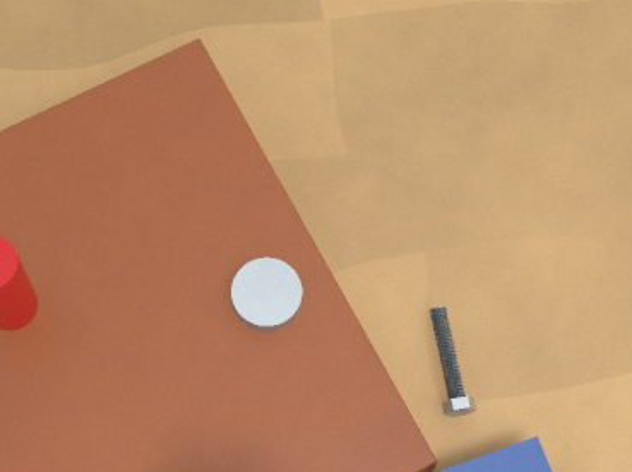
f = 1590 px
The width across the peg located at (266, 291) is 2.3 cm.
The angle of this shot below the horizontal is 72 deg.
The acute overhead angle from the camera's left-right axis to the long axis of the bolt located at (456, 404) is 80 deg.
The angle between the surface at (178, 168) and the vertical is 90 deg.
